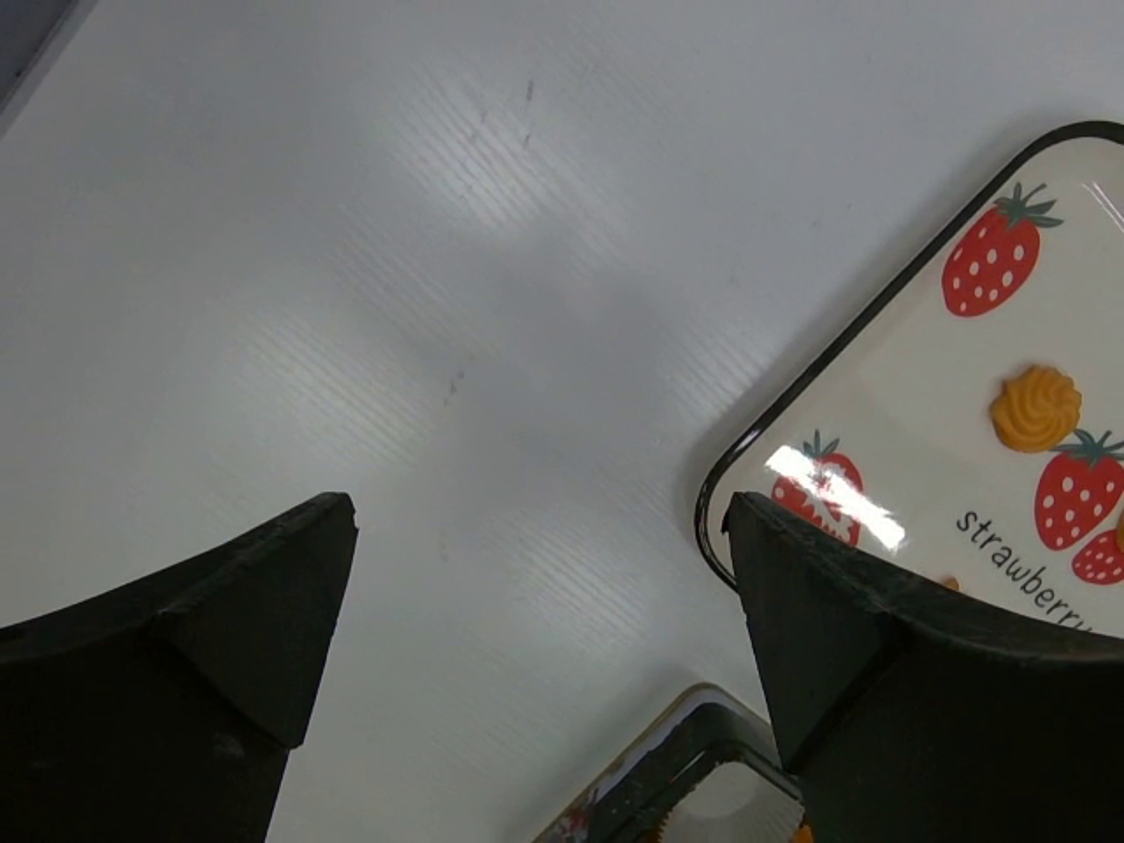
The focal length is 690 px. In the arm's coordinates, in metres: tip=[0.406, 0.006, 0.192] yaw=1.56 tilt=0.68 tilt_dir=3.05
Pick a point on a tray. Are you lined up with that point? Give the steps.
Tray: pixel (914, 439)
Going straight down, the gripper lands at: (529, 385)
Error right in the image ≈ 0.188 m
Error up in the image ≈ -0.029 m
Image right, in the arm's axes = (cos(yaw), sin(yaw)) = (cos(1.56), sin(1.56)) = (0.011, 1.000)
Image up, in the arm's axes = (-sin(yaw), cos(yaw)) = (-1.000, 0.011)
Move = error right · image right + error up · image up = 0.188 · (0.011, 1.000) + (-0.029) · (-1.000, 0.011) = (0.031, 0.188) m
Goal = tip + move = (0.406, 0.006) + (0.031, 0.188) = (0.437, 0.194) m
Distance to move = √(0.031² + 0.188²) = 0.191 m
Lined up (within 0.02 m)? 0.191 ≥ 0.02, so no
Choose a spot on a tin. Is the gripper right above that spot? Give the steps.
Tin: pixel (703, 756)
Going straight down, the gripper lands at: (529, 385)
Error right in the image ≈ 0.079 m
Error up in the image ≈ -0.173 m
Image right, in the arm's axes = (cos(yaw), sin(yaw)) = (cos(1.56), sin(1.56)) = (0.011, 1.000)
Image up, in the arm's axes = (-sin(yaw), cos(yaw)) = (-1.000, 0.011)
Move = error right · image right + error up · image up = 0.079 · (0.011, 1.000) + (-0.173) · (-1.000, 0.011) = (0.174, 0.077) m
Goal = tip + move = (0.406, 0.006) + (0.174, 0.077) = (0.580, 0.083) m
Distance to move = √(0.174² + 0.077²) = 0.190 m
Lined up (within 0.02 m)? 0.190 ≥ 0.02, so no
